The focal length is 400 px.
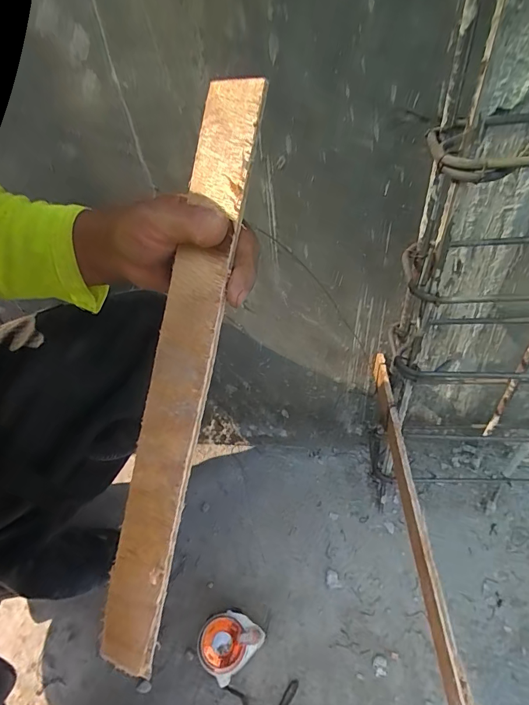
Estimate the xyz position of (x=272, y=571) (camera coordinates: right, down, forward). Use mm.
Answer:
(12, 321, 591)

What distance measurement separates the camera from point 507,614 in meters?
0.527

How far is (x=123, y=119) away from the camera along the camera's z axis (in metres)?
0.383

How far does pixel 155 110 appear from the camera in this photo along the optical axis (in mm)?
385

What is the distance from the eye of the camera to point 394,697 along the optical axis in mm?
478

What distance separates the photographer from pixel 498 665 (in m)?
0.490

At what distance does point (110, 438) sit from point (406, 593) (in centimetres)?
45.0

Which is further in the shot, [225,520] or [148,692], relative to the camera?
[225,520]

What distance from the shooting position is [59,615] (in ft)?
1.866

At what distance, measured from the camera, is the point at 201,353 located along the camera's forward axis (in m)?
0.253

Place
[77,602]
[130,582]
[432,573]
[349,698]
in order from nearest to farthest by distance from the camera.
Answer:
[130,582] → [432,573] → [349,698] → [77,602]

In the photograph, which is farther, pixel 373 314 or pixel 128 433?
pixel 373 314

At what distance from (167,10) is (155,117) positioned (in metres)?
0.084

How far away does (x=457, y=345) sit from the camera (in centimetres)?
53.3

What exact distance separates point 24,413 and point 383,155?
439mm

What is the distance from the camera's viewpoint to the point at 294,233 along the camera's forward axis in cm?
44.5

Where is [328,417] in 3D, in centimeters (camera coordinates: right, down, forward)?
(10.6, 10.8, 67.2)

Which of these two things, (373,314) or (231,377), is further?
(231,377)

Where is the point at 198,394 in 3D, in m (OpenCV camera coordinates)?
(-0.041, 0.026, 0.250)

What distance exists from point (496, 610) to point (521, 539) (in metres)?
0.112

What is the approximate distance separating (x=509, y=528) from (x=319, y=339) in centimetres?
40.2

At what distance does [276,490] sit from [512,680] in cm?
37.7

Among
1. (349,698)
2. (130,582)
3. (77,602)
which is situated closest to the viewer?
(130,582)
